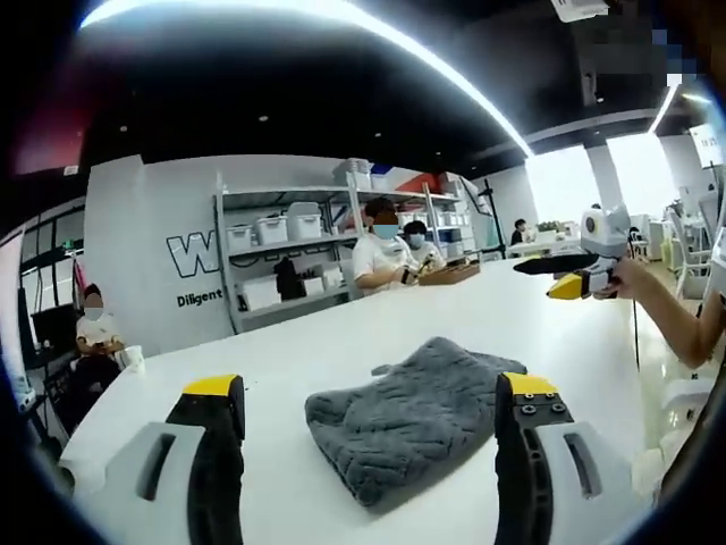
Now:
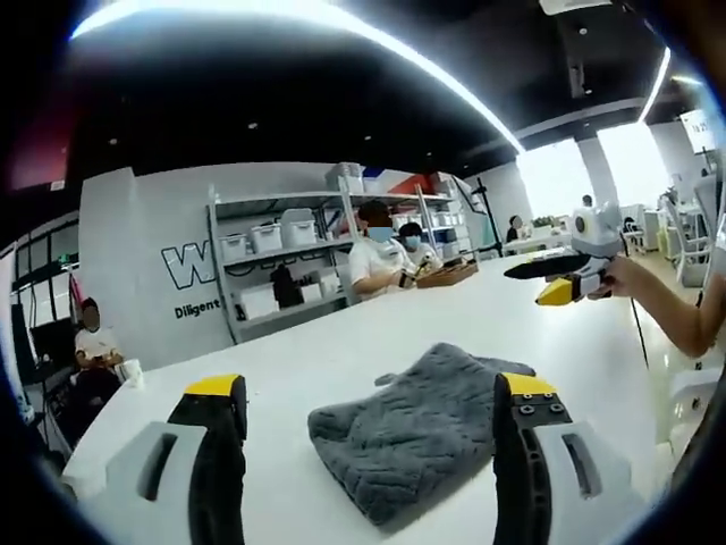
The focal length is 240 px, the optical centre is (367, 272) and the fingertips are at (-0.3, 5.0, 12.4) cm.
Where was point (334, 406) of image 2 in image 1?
[331, 392]
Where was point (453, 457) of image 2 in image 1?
[442, 443]
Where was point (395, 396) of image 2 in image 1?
[390, 386]
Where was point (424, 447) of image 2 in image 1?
[414, 433]
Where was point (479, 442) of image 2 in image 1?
[468, 431]
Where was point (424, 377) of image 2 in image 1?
[419, 369]
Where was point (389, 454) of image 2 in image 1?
[381, 439]
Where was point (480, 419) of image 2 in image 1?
[471, 410]
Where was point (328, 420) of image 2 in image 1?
[325, 405]
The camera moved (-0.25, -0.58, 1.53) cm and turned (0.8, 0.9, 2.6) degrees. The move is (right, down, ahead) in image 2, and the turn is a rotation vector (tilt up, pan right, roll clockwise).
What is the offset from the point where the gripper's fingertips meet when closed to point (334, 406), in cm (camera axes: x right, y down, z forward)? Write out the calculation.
Same point in image 1: (331, 392)
Lens distortion: too large to triangulate
Depth by eye ≈ 25.4 cm
Right of the camera ≈ -4.0 cm
Down from the camera ≈ 16.0 cm
Offset = (right, down, depth) − fingertips = (-4.0, 16.0, 25.4) − (-0.3, 5.0, 12.4) = (-3.7, 11.0, 13.0) cm
Is that point where the fingertips would close? no
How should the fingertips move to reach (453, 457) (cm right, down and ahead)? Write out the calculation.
Same point in image 1: (442, 443)
Lens distortion: too large to triangulate
Depth by eye ≈ 15.4 cm
Right of the camera ≈ 7.5 cm
Down from the camera ≈ 16.2 cm
Offset = (right, down, depth) − fingertips = (7.5, 16.2, 15.4) − (-0.3, 5.0, 12.4) = (7.8, 11.2, 3.0) cm
Is that point where the fingertips would close? no
